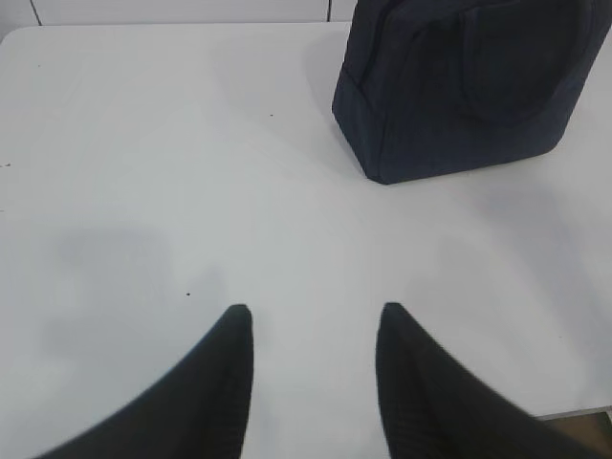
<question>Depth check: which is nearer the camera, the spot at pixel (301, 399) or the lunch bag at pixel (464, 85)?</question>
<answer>spot at pixel (301, 399)</answer>
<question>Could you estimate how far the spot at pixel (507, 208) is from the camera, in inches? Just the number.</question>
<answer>15.7</answer>
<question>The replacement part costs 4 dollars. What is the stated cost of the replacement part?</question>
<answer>4 dollars</answer>
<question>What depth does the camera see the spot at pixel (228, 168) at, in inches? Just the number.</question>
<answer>16.3</answer>
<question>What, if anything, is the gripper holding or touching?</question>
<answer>The gripper does not appear to be holding or touching anything.</answer>
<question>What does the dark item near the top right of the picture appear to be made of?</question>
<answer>Fabric</answer>
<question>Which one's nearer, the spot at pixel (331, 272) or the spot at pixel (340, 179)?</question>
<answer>spot at pixel (331, 272)</answer>
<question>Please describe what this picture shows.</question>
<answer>The picture shows a dark fabric item resembling a bag on a white surface, with two dark, blurred gripper fingers in the foreground.</answer>
